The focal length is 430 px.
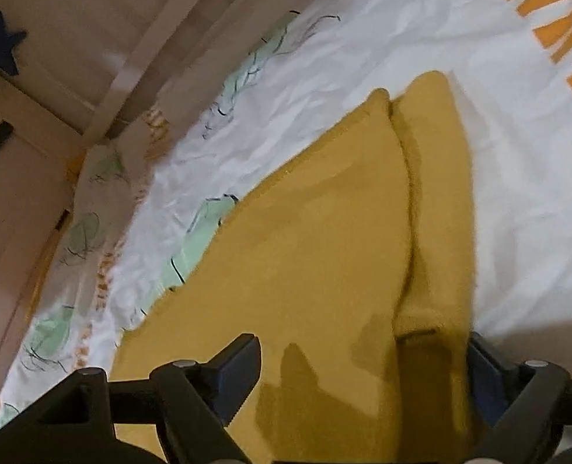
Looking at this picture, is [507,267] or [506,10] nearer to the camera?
[507,267]

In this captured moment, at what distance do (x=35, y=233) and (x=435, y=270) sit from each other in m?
1.379

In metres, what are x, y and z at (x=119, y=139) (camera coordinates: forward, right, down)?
(1.272, -0.524, -0.287)

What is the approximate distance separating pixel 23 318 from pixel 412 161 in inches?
49.53

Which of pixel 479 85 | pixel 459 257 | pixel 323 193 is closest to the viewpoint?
pixel 459 257

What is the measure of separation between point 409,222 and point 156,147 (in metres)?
1.034

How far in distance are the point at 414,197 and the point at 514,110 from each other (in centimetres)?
6.1

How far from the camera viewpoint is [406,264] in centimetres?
15.8

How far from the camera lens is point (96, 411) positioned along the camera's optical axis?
73 millimetres

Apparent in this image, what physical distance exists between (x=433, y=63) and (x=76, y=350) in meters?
0.820

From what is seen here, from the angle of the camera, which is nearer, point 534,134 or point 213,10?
point 534,134

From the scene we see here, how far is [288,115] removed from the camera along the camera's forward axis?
0.402m

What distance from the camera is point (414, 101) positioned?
21.2cm

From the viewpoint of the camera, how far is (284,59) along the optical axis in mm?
546

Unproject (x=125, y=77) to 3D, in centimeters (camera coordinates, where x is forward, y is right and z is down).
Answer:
(122.1, -50.5, -46.8)

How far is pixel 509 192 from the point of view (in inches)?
5.89

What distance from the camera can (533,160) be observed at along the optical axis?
0.146 m

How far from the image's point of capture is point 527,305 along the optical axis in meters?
0.119

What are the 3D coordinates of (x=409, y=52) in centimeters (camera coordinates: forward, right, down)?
(26.7, 7.9, -12.2)

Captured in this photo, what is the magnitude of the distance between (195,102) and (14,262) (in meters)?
0.747

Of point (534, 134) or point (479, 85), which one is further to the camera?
point (479, 85)

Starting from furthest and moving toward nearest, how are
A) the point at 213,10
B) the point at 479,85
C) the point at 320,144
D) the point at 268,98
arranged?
the point at 213,10, the point at 268,98, the point at 320,144, the point at 479,85

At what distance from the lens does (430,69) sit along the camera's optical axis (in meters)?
0.236
